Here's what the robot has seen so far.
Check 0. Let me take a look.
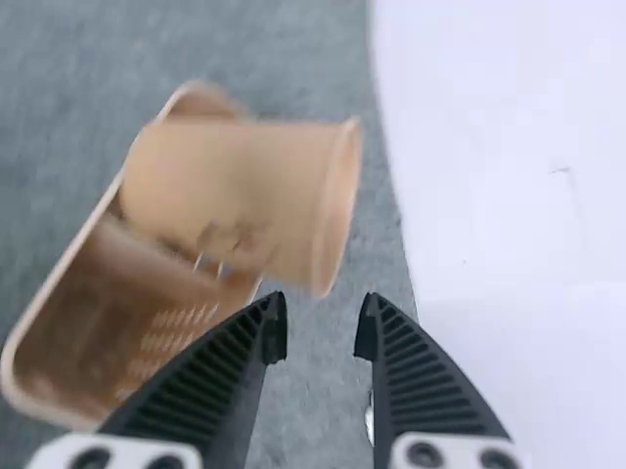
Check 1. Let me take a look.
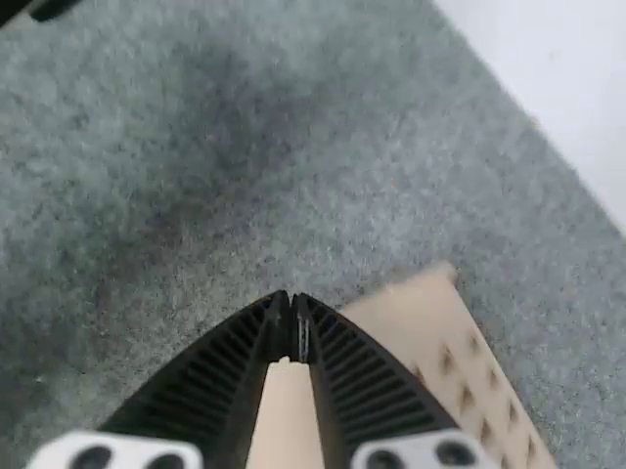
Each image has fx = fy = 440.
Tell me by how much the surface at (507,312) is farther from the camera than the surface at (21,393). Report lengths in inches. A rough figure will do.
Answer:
about 3 inches
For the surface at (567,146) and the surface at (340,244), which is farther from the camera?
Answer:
the surface at (567,146)
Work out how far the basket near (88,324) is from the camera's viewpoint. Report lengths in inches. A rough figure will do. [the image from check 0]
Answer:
about 12 inches
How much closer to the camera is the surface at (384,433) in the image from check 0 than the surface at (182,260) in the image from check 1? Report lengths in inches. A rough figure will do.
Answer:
7 inches
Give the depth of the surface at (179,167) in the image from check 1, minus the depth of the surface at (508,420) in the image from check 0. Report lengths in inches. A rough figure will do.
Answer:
-7 inches
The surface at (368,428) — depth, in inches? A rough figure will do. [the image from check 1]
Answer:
about 3 inches
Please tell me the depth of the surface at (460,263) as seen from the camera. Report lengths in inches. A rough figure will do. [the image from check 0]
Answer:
about 19 inches
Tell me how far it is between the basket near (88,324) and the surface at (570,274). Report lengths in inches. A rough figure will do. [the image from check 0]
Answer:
about 16 inches
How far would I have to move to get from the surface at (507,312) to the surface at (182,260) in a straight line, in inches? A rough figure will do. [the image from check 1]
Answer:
about 8 inches
